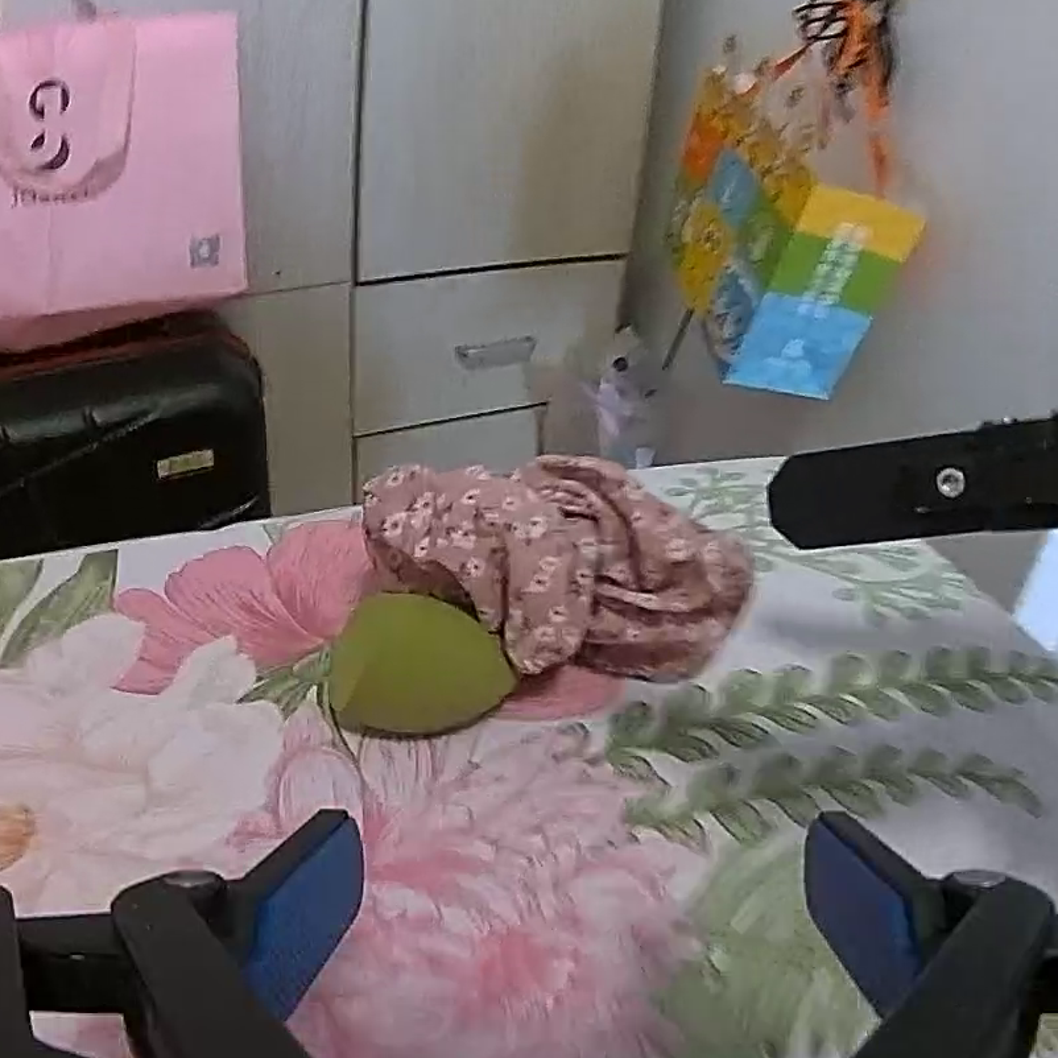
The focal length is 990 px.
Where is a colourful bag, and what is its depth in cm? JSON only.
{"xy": [794, 275], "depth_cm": 71.1}
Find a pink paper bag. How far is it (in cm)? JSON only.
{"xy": [62, 182], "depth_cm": 64.4}
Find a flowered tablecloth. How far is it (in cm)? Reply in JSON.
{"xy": [840, 736], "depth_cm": 30.2}
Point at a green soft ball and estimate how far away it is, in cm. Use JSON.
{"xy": [418, 666], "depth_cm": 26.7}
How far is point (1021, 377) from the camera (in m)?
0.660
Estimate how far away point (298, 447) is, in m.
1.038
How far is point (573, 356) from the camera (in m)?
1.143
